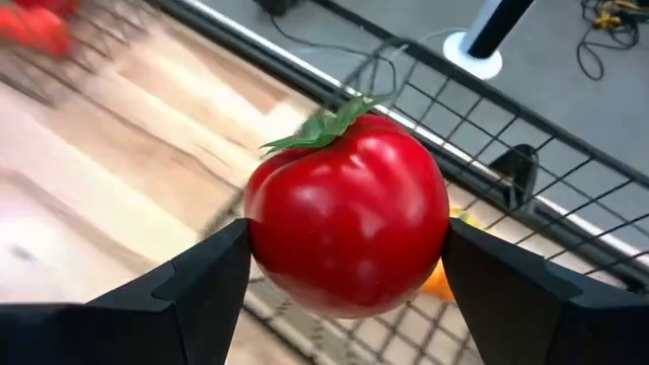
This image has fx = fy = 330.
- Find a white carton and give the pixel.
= Can't see any white carton
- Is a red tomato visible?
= Yep
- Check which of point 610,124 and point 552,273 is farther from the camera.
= point 610,124
